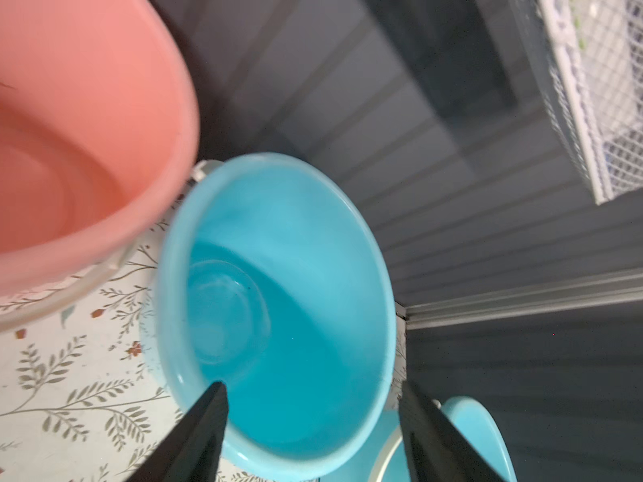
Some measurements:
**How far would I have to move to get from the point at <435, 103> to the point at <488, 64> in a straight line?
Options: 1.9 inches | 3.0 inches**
1.9 inches

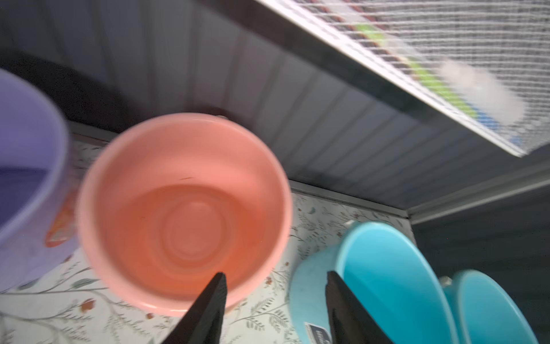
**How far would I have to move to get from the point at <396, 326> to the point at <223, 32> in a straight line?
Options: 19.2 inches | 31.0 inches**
19.2 inches

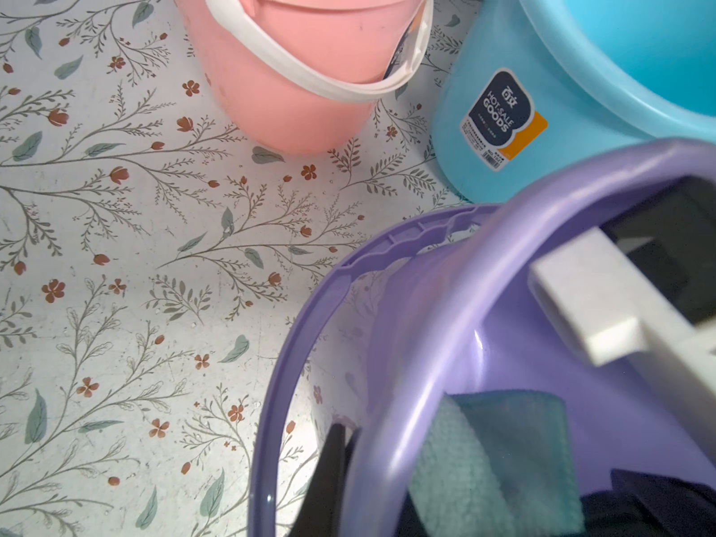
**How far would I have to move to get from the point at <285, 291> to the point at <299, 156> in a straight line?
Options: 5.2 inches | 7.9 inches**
5.2 inches

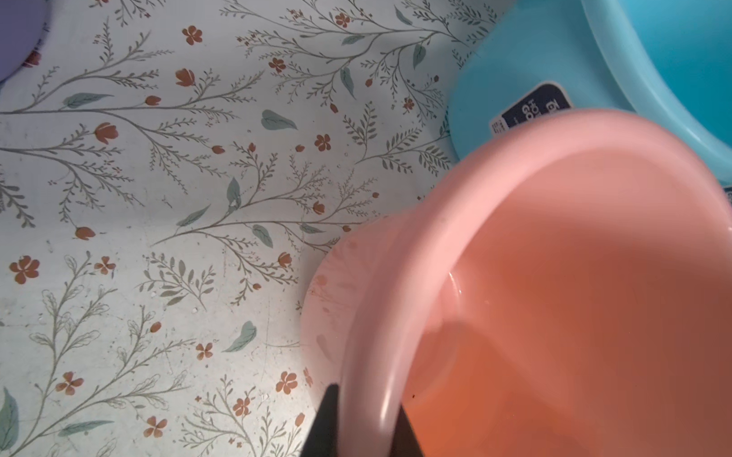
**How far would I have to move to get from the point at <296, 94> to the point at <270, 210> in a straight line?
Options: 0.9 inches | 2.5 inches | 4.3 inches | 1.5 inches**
4.3 inches

